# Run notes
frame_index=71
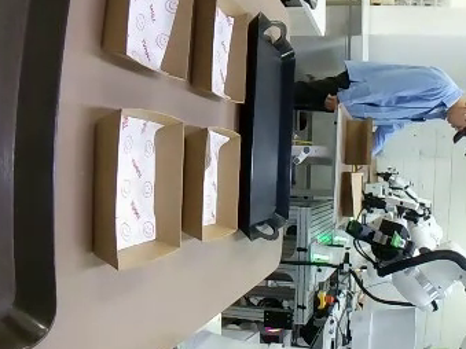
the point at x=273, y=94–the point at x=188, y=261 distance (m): 0.41
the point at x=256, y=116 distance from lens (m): 0.86
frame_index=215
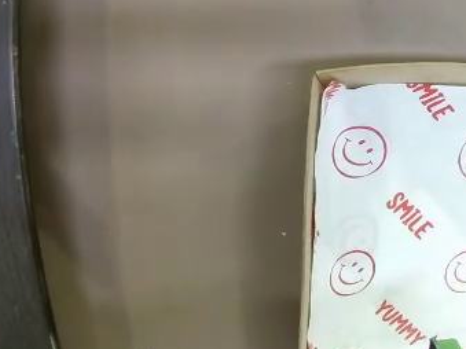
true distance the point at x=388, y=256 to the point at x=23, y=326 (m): 0.14
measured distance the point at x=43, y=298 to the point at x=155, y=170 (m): 0.07
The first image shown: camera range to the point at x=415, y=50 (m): 4.30
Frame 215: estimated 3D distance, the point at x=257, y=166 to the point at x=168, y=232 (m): 0.04
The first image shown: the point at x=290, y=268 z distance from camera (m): 2.45
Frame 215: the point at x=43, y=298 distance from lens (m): 0.18
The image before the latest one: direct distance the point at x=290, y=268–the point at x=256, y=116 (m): 1.71
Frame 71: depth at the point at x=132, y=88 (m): 0.52
